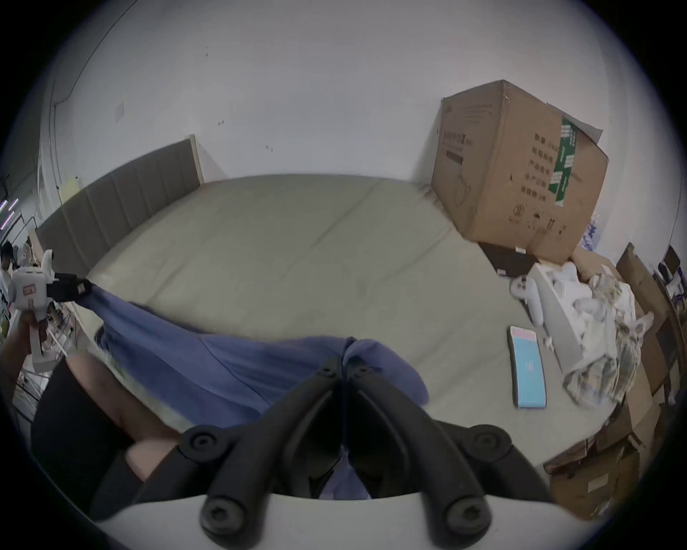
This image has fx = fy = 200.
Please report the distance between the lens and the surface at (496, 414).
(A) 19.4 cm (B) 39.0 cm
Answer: (A) 19.4 cm
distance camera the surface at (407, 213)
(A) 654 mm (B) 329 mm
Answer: (A) 654 mm
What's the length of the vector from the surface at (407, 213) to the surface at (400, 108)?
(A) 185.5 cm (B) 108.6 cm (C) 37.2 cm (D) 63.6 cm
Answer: (D) 63.6 cm
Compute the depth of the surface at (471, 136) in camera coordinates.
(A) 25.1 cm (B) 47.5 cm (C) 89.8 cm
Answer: (B) 47.5 cm
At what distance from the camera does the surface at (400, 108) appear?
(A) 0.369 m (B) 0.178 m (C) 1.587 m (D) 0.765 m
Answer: (D) 0.765 m
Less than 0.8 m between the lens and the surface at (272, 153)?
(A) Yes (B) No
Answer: (B) No
